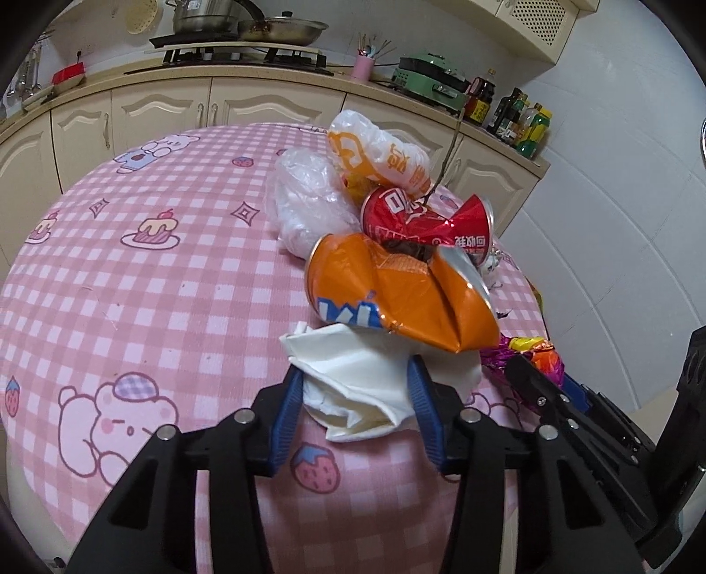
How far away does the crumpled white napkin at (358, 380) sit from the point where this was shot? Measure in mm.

113

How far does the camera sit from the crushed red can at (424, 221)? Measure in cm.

16.6

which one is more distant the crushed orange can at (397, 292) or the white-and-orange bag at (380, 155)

white-and-orange bag

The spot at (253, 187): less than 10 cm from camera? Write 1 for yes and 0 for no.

0

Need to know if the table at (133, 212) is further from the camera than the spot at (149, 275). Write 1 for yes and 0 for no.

1

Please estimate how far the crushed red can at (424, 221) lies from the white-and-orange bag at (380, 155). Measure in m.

0.060

